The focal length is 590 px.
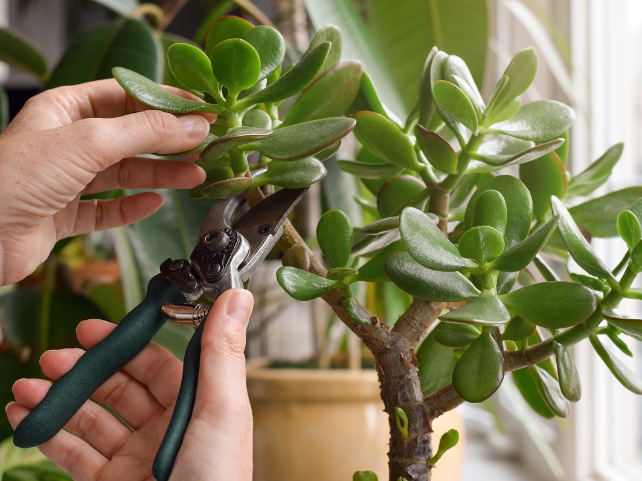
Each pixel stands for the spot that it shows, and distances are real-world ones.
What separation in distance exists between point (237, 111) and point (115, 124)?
0.30 feet

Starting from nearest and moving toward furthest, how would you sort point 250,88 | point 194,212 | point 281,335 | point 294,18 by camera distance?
1. point 250,88
2. point 194,212
3. point 294,18
4. point 281,335

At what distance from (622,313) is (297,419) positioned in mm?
572

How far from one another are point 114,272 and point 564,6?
4.31ft

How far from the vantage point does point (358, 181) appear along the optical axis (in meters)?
0.96

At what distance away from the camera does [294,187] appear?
0.41 m

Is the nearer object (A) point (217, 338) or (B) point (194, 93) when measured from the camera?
(A) point (217, 338)

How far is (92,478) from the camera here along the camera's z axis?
45 centimetres

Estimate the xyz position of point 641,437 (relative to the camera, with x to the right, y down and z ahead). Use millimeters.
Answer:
(577, 356, 1062)

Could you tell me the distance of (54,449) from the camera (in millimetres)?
440

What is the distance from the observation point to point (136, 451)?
0.46 m

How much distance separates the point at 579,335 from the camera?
1.23ft

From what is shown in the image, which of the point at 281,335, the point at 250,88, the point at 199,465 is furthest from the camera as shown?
the point at 281,335

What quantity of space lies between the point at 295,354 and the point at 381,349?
51.1 inches

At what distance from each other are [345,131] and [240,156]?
0.09 m

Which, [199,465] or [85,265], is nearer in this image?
[199,465]

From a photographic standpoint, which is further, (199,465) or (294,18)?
(294,18)

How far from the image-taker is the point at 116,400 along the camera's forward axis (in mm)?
497

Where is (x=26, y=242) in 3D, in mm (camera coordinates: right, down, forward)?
(-265, 2, 525)

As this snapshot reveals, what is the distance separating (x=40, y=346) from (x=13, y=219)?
2.09 feet

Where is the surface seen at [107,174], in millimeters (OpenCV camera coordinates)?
(-212, -65, 581)

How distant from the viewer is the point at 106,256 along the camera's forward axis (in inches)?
88.6

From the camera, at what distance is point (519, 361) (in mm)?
402
